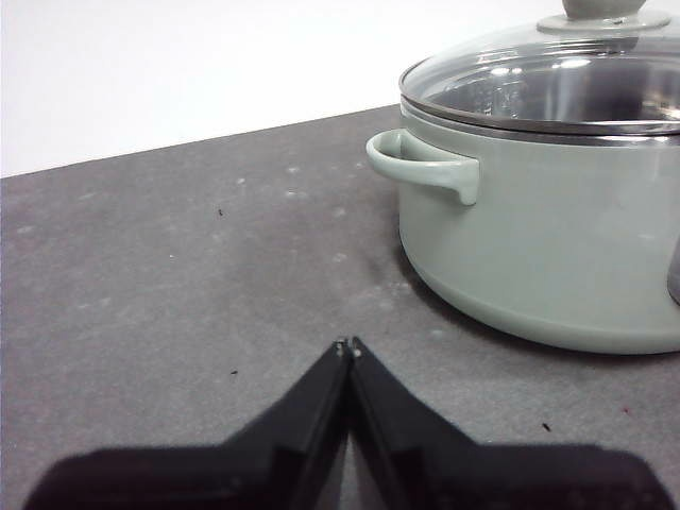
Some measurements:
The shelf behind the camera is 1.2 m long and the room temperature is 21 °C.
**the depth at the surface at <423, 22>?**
Close to 29.8 inches.

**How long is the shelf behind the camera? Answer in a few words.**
1.2 m

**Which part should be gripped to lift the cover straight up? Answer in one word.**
Knob

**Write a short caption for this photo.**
Pale green pot with a glass lid

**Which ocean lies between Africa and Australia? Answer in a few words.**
The Indian Ocean

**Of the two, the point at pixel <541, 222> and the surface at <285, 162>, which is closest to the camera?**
The point at pixel <541, 222>.

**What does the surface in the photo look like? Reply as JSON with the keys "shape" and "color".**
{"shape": "flat", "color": "dark grey"}

